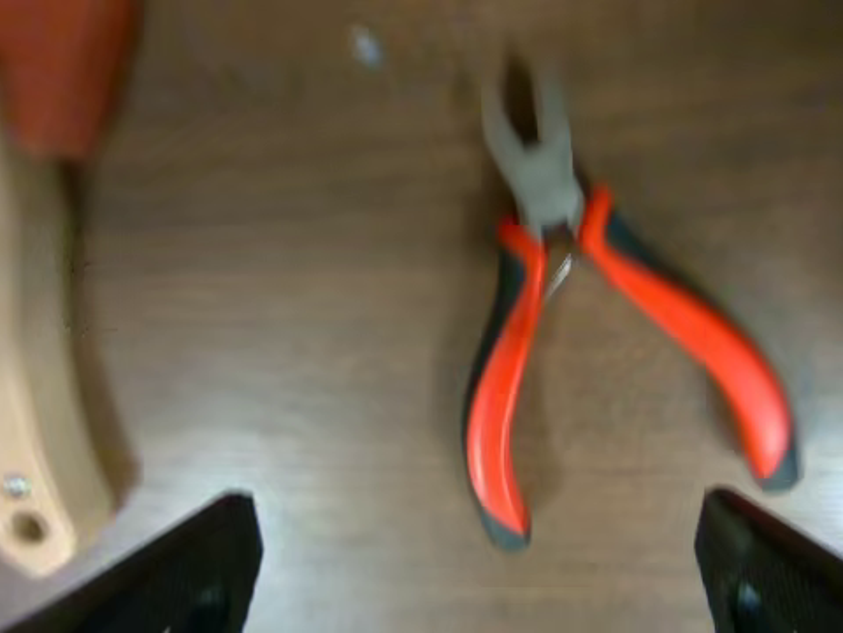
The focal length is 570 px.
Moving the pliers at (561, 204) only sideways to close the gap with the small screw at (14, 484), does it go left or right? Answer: Left
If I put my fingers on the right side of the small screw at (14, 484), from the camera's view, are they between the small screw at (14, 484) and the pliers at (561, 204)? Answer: Yes
